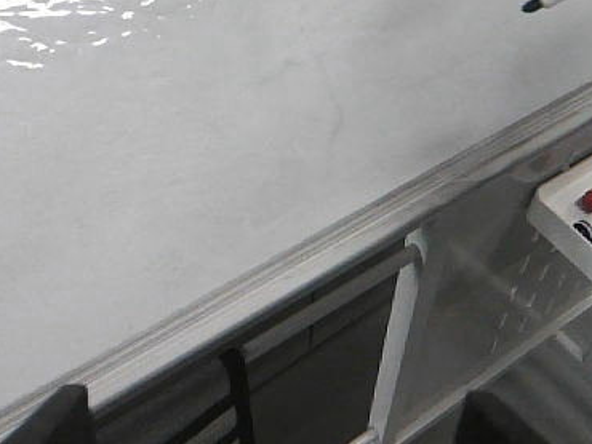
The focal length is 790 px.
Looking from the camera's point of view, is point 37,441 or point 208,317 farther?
point 208,317

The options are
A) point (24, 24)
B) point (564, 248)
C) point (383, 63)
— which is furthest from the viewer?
point (564, 248)

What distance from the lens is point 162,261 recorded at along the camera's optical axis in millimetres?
315

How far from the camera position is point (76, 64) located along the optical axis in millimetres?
287

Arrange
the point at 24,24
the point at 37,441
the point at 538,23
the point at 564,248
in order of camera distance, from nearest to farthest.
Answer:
the point at 37,441
the point at 24,24
the point at 538,23
the point at 564,248

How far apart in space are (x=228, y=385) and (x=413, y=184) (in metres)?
0.163

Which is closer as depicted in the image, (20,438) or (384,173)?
(20,438)

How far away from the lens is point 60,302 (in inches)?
11.67

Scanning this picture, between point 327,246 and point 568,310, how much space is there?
55.8 cm

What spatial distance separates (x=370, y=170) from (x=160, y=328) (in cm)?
11.9

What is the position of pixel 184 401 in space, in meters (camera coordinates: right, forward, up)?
(-0.061, 0.430, -0.098)

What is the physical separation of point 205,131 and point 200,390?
17.5 cm

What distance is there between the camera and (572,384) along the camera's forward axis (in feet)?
4.063

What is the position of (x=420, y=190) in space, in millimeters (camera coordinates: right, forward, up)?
(59, 375, 15)

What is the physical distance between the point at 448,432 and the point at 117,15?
3.317 feet

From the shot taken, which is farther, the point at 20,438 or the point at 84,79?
the point at 84,79

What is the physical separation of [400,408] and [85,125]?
1.505ft

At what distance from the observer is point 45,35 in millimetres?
280

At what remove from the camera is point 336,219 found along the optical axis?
355 millimetres

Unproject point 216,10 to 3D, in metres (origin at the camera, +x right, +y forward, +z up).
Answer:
(-0.031, 0.311, 0.084)

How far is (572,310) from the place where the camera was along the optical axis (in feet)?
2.760

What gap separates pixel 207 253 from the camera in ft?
1.067

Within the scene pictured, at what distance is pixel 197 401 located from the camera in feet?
1.433
